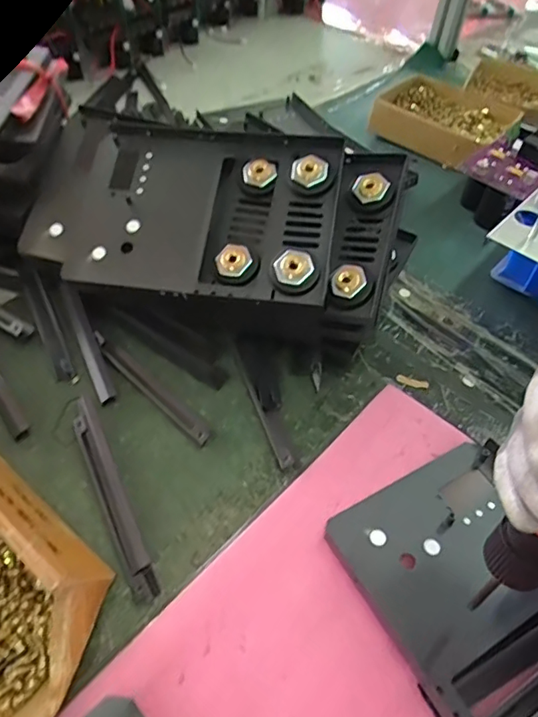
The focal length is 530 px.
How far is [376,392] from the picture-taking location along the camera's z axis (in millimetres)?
453

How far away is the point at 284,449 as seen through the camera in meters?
0.41

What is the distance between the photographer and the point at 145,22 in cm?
84.3

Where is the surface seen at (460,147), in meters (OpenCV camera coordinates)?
(0.234, -0.258, 0.647)

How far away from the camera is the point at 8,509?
31.9 centimetres

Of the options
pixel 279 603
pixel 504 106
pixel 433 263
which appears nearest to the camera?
pixel 279 603

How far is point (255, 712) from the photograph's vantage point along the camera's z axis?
0.987 feet

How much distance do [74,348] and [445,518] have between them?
327mm

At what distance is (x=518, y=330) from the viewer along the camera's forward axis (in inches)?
19.92

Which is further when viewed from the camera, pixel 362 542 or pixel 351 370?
pixel 351 370

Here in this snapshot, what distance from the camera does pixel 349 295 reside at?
414mm

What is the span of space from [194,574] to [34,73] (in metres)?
0.45

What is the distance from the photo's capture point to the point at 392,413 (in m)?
0.44

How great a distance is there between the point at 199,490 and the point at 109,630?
0.10 m

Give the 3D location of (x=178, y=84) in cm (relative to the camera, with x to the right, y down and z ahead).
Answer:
(-14.2, -42.8, 82.8)

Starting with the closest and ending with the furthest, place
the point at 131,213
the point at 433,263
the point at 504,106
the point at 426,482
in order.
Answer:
the point at 426,482, the point at 131,213, the point at 433,263, the point at 504,106

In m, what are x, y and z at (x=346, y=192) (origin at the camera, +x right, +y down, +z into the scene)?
(0.065, -0.138, 0.442)

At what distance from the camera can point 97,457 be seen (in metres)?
0.39

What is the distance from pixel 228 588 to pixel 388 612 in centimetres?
10.1

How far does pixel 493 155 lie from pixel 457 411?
351 millimetres

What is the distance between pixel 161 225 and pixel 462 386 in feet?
0.96

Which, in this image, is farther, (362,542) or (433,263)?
(433,263)
